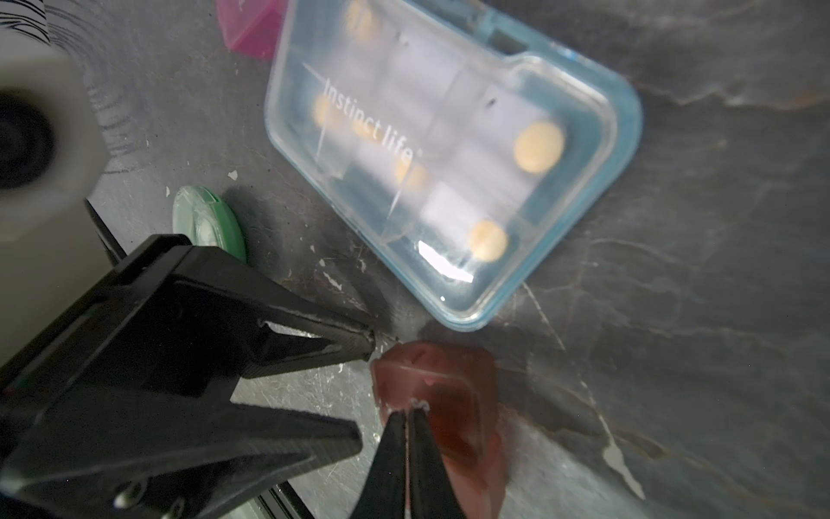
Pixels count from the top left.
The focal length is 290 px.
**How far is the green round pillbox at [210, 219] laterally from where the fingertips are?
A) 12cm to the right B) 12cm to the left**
B) 12cm to the left

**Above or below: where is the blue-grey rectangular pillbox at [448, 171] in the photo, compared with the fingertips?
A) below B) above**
B) above

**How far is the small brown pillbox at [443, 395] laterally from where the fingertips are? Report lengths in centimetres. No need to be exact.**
1cm to the right

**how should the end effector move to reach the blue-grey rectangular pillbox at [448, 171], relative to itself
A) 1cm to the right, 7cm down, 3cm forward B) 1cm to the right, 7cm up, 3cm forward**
B) 1cm to the right, 7cm up, 3cm forward

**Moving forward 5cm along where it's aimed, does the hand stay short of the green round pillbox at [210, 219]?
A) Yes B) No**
A) Yes

